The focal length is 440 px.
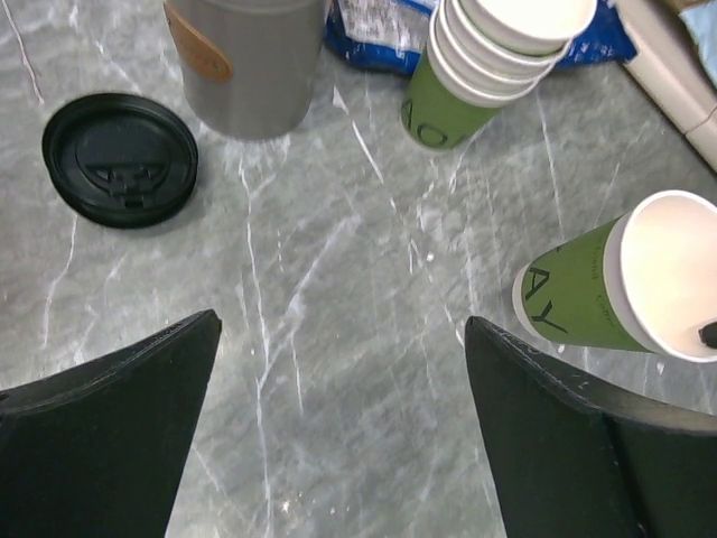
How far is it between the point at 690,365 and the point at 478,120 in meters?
0.315

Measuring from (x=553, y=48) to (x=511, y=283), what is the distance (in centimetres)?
19.3

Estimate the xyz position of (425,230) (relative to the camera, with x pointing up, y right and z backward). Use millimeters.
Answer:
(36, 59, -380)

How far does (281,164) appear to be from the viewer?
0.363 meters

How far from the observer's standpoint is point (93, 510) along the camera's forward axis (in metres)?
0.082

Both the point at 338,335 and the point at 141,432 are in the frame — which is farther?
the point at 338,335

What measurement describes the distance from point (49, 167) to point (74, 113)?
0.138 feet

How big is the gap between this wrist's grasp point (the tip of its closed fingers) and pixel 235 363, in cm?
19.3

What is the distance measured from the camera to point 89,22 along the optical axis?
35.3 centimetres

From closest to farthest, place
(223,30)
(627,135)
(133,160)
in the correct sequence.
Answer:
(223,30) → (133,160) → (627,135)

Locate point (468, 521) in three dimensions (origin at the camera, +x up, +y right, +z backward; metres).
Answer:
(-0.190, 0.085, -0.330)

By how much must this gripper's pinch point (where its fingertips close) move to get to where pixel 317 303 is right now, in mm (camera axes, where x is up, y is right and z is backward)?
(-7, -25, -193)

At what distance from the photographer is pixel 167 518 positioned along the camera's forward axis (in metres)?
0.113

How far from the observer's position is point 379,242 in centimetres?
36.7

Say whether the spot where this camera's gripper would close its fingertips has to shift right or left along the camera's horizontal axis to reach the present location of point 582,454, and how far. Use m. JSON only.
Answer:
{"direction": "right", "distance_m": 0.043}

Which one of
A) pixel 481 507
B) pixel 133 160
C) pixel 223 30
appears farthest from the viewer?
pixel 481 507

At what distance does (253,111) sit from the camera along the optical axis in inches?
12.82

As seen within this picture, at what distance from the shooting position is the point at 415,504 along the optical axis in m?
0.323

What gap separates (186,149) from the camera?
12.41 inches

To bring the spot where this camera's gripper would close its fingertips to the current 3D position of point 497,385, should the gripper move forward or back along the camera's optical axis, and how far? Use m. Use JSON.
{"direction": "back", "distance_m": 0.035}

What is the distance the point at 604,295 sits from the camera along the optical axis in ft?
0.755

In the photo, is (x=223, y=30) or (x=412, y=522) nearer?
(x=223, y=30)

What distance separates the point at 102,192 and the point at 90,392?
257 millimetres

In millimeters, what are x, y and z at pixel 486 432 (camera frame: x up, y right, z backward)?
(-45, 37, -123)

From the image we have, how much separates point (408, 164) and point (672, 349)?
0.250 meters

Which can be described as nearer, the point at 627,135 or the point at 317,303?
the point at 317,303

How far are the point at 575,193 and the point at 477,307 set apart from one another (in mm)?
165
